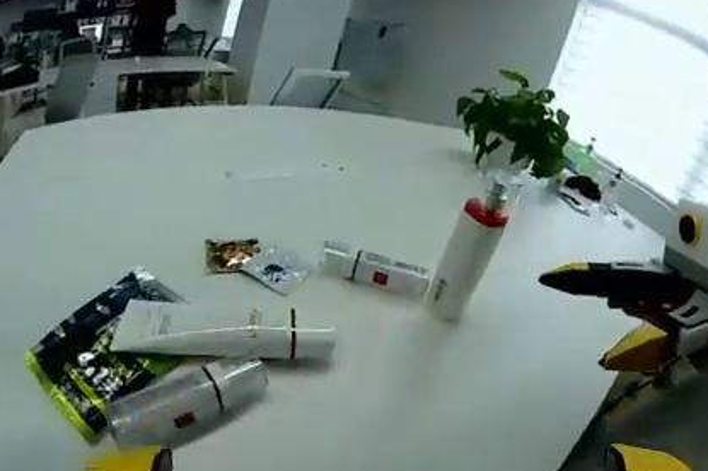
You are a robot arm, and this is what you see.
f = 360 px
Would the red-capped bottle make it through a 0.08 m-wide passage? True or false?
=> True.
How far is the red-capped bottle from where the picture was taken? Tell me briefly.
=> Close to 0.325 m.
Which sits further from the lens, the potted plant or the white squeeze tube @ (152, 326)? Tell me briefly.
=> Looks like the potted plant.
